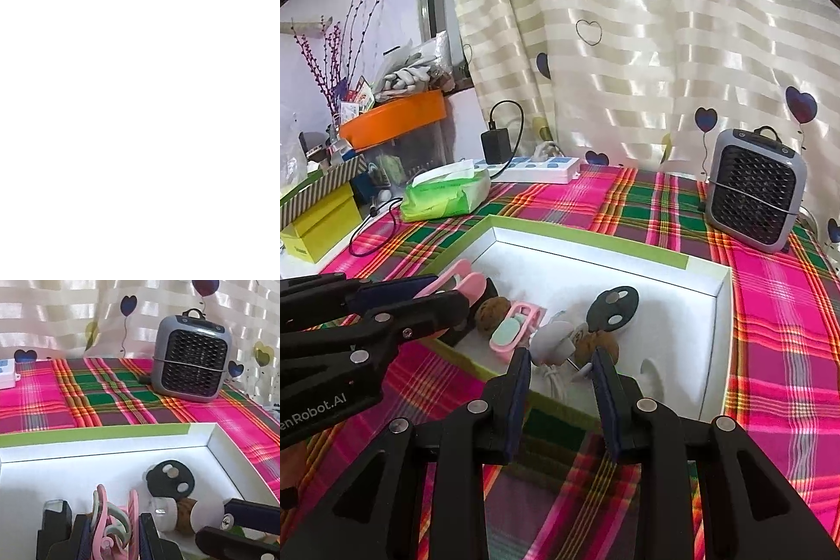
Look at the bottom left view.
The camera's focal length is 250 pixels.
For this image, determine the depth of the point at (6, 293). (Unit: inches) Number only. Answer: 13.6
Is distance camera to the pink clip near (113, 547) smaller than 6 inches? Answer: Yes.
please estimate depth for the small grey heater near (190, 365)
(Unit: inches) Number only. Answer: 14.7
